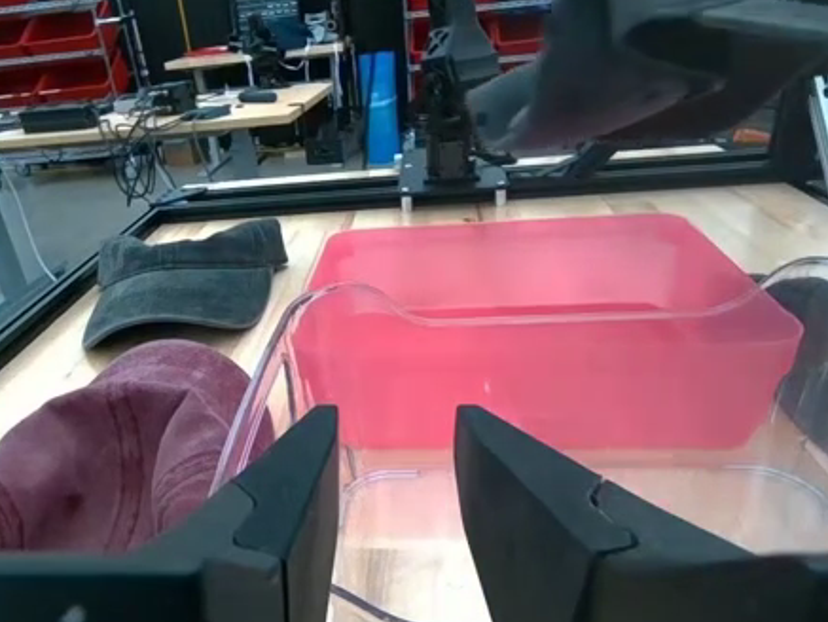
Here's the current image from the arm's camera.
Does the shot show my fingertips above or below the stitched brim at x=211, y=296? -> below
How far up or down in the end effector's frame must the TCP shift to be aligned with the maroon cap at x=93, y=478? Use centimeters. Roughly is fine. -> 12 cm down
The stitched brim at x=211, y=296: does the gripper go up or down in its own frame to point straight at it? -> down
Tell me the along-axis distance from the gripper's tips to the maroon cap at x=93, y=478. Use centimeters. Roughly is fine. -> 16 cm
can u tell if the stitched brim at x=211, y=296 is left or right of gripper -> left
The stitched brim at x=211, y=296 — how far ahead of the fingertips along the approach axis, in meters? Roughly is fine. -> 0.38 m
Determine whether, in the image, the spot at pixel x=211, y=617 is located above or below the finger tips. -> below
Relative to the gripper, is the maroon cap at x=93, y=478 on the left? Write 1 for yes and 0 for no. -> 1
